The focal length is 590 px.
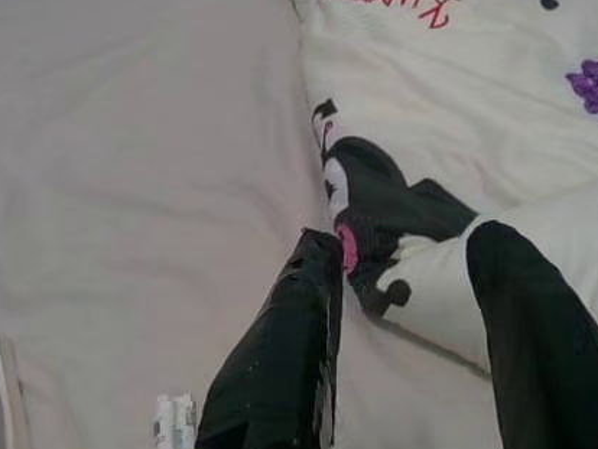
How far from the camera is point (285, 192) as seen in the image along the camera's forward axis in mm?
529

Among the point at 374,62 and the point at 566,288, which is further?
the point at 374,62

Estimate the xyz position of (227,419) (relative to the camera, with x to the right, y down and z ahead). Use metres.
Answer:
(-0.008, 0.021, 0.067)

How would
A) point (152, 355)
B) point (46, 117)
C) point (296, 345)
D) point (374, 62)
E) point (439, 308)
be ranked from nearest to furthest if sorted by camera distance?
point (296, 345) < point (439, 308) < point (152, 355) < point (374, 62) < point (46, 117)

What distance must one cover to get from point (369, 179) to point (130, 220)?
0.221 metres

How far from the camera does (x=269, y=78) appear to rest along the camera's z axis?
24.66 inches

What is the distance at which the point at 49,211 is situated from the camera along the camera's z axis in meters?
0.563

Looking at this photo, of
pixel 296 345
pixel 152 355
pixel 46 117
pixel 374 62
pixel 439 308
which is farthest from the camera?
pixel 46 117

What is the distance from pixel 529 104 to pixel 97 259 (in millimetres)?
392

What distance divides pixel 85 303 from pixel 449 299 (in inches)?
11.55

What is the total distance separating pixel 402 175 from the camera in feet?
1.517

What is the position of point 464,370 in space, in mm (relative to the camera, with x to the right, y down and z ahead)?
(114, 101, 405)

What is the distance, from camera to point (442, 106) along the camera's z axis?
0.499m

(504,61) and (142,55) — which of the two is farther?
(142,55)

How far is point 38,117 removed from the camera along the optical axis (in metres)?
0.653

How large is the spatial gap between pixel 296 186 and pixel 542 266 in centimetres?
44.8

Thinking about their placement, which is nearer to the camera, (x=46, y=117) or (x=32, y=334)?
(x=32, y=334)

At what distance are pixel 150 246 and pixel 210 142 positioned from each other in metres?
0.125

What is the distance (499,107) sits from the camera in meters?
0.491

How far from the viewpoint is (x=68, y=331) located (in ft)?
1.586

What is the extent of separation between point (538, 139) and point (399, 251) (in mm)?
158

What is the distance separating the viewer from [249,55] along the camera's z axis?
0.658 meters

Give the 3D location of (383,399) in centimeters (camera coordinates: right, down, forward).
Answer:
(5.8, 11.9, 40.6)
